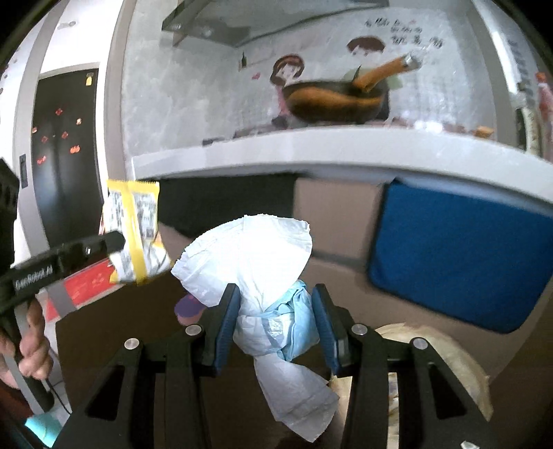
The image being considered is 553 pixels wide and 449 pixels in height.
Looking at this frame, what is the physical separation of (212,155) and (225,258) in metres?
0.376

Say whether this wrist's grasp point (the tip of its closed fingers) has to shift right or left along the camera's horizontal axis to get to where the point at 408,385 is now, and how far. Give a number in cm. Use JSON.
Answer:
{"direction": "right", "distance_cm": 4.4}

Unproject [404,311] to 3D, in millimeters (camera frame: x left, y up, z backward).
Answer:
(-230, -138, -311)

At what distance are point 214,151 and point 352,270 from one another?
36.8 cm

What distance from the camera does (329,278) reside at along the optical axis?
388 mm

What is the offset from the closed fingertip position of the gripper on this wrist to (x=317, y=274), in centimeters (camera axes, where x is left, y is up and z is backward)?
(-8.0, -4.2, -27.4)

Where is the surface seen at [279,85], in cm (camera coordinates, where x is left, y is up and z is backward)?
(-2.0, 72.3, -85.3)

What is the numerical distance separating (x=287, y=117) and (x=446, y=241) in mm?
894

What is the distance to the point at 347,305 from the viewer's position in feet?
1.251

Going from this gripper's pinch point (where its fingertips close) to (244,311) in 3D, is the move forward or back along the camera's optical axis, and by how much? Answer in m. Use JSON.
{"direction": "back", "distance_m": 0.024}

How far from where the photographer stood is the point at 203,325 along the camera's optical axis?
78 millimetres

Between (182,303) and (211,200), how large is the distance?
0.247 meters

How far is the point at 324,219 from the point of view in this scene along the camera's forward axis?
1.159ft

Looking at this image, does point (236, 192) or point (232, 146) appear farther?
point (236, 192)

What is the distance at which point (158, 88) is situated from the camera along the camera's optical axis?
0.737 metres

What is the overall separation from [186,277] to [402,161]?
0.270 m

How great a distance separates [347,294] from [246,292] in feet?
1.038

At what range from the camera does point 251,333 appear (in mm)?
101

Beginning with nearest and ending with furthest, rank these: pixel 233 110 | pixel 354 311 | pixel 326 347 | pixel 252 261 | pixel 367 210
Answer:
pixel 326 347, pixel 252 261, pixel 367 210, pixel 354 311, pixel 233 110

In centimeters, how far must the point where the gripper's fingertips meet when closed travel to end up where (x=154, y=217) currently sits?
14.0

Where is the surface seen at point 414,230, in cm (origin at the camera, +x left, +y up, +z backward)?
(-20.0, 0.5, -25.9)

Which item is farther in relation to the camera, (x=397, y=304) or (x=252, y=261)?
(x=397, y=304)

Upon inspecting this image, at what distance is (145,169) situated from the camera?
67.5cm

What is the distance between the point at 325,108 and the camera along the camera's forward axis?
446 millimetres

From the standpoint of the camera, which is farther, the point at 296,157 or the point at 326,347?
the point at 296,157

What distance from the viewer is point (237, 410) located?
0.222m

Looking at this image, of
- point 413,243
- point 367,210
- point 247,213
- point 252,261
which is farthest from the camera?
point 247,213
